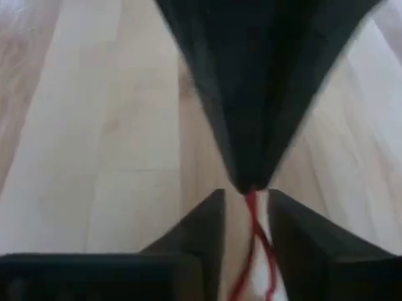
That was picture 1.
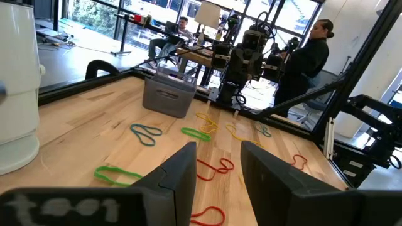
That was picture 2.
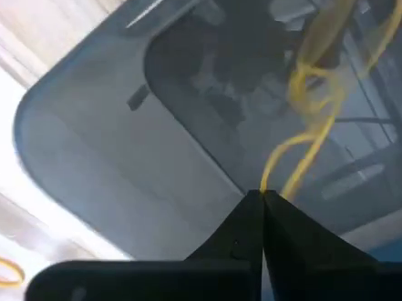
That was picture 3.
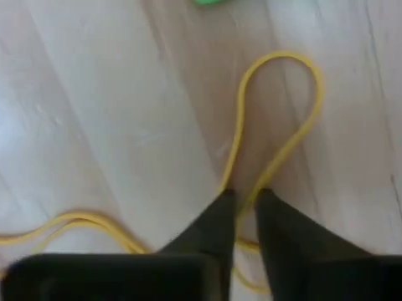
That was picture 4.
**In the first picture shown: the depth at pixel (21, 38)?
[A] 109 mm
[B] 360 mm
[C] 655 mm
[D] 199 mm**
D

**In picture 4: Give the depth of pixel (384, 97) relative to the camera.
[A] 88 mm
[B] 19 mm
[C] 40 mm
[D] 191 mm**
A

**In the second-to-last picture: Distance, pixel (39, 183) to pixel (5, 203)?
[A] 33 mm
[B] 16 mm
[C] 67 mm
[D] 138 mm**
A

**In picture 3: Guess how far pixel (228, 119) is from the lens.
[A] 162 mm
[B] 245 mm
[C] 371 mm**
A

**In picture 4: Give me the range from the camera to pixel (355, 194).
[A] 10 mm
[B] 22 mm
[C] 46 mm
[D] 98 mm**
D

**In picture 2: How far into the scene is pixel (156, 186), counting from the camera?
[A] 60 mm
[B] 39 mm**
A

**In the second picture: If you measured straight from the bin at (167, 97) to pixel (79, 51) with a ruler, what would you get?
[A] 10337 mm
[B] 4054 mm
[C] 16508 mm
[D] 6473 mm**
B

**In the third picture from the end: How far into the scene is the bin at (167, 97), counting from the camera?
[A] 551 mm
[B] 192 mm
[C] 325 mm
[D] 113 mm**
A

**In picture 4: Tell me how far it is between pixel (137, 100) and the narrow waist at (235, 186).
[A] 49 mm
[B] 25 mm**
A

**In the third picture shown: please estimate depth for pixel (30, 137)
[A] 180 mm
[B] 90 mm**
A

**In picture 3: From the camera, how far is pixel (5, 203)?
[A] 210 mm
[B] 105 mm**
A

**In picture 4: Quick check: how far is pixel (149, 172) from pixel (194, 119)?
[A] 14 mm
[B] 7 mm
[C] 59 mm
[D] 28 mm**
D

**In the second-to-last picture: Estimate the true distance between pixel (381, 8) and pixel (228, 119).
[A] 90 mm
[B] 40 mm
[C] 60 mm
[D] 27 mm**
A

